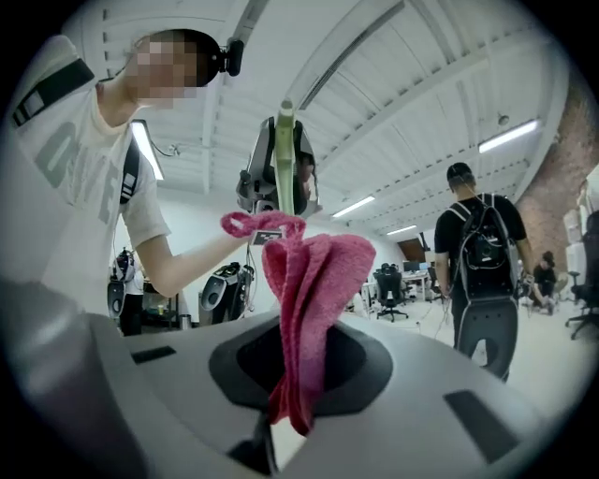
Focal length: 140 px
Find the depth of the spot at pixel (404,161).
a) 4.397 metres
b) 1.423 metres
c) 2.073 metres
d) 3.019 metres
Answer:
c
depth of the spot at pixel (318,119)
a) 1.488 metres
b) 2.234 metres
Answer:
a
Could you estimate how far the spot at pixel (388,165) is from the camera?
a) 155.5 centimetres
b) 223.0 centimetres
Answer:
b
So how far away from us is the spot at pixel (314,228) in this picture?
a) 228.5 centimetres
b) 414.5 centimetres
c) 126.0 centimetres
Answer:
b
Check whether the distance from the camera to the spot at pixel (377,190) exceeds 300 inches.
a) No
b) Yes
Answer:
a
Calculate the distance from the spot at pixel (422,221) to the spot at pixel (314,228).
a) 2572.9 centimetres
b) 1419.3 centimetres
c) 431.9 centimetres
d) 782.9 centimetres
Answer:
c
